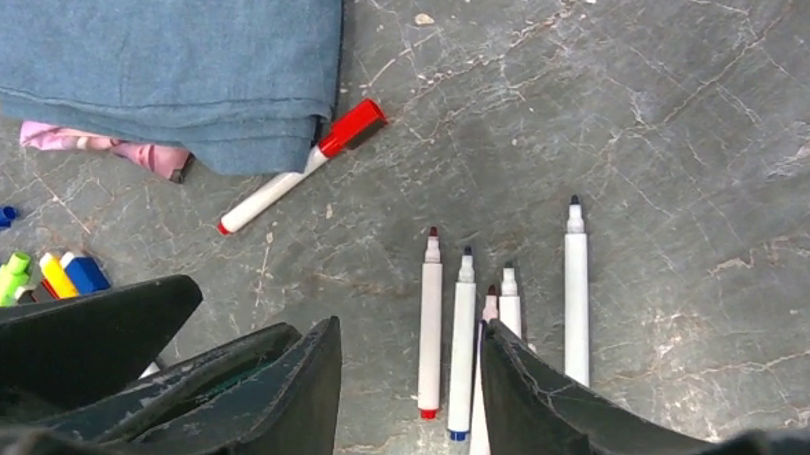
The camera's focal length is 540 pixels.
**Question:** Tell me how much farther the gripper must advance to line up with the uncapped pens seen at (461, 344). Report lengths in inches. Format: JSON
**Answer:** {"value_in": 1.8}

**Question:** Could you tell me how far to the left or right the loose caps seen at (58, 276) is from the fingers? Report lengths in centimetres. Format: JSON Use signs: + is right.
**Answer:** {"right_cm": -20.7}

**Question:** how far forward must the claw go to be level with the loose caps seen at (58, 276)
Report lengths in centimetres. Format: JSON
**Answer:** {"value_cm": 11.6}

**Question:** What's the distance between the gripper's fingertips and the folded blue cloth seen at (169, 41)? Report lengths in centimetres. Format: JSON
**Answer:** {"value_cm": 20.2}

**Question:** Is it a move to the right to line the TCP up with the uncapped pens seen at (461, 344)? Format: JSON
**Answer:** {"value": true}

